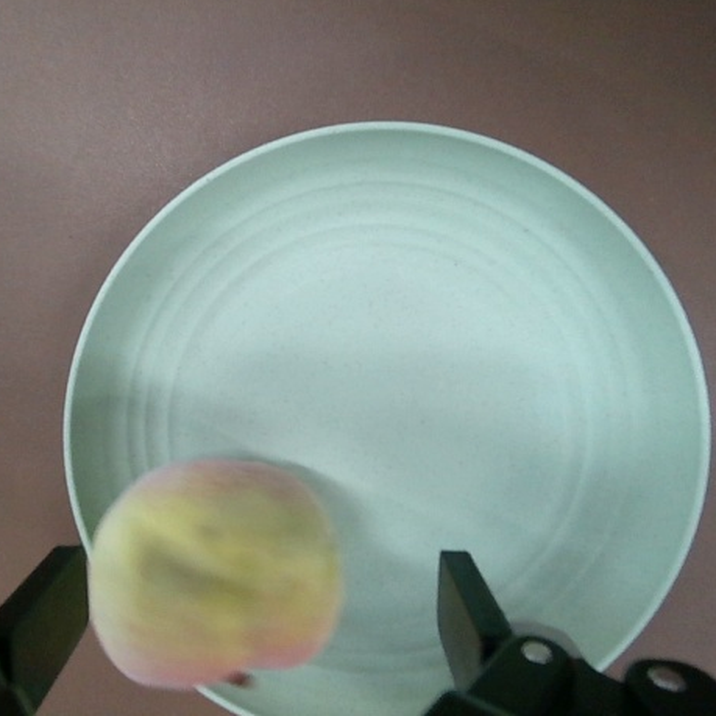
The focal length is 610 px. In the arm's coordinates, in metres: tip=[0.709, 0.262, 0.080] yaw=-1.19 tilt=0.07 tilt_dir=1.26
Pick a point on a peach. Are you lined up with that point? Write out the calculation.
Peach: at (216, 574)
Where the gripper would land: (284, 501)
Gap right in the image ≈ -0.019 m
Gap up in the image ≈ -0.014 m
Image right, in the arm's axes = (cos(yaw), sin(yaw)) = (cos(-1.19), sin(-1.19)) = (0.372, -0.928)
Image up, in the arm's axes = (-sin(yaw), cos(yaw)) = (0.928, 0.372)
Move = gap right × image right + gap up × image up = -0.019 × (0.372, -0.928) + (-0.014) × (0.928, 0.372) = (-0.020, 0.012) m
Target = tip + move = (0.709, 0.262) + (-0.020, 0.012) = (0.689, 0.274) m
Length of the move = √((-0.020)² + 0.012²) = 0.023 m
Lined up (within 0.02 m)? 0.023 ≥ 0.02, so no
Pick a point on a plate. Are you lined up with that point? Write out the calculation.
Plate: at (395, 311)
Where the gripper would land: (284, 501)
Gap right in the image ≈ 0.043 m
Gap up in the image ≈ 0.067 m
Image right, in the arm's axes = (cos(yaw), sin(yaw)) = (cos(-1.19), sin(-1.19)) = (0.372, -0.928)
Image up, in the arm's axes = (-sin(yaw), cos(yaw)) = (0.928, 0.372)
Move = gap right × image right + gap up × image up = 0.043 × (0.372, -0.928) + 0.067 × (0.928, 0.372) = (0.078, -0.015) m
Target = tip + move = (0.709, 0.262) + (0.078, -0.015) = (0.787, 0.247) m
Length of the move = √(0.078² + (-0.015)²) = 0.079 m
Lined up (within 0.02 m)? 0.079 ≥ 0.02, so no
